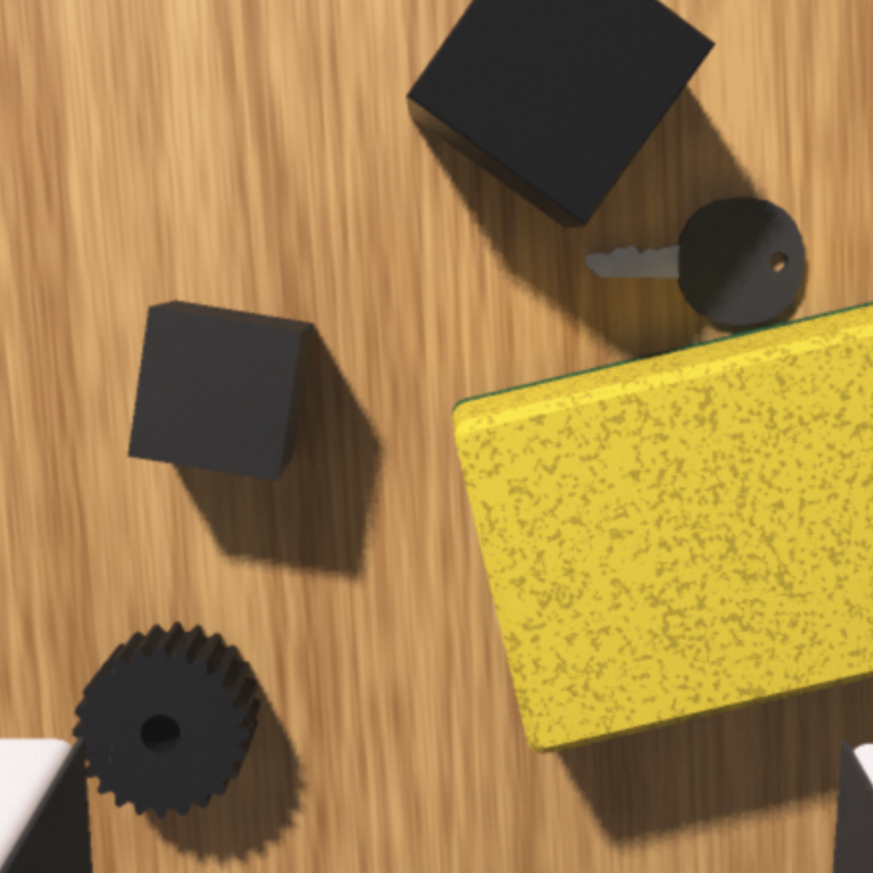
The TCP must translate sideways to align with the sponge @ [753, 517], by 5.4 centimetres to the right.
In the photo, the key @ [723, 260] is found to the right of the gripper.
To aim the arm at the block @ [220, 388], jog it 4.6 centimetres to the left and 1.2 centimetres up.
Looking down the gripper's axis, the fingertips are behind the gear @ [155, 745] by 14.8 centimetres.
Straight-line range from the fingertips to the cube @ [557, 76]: 15.8 centimetres.
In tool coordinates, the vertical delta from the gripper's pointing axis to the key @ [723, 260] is 3.2 centimetres up.
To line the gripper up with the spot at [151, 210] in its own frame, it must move 4.2 centimetres up.
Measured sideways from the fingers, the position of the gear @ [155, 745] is 6.3 centimetres to the left.
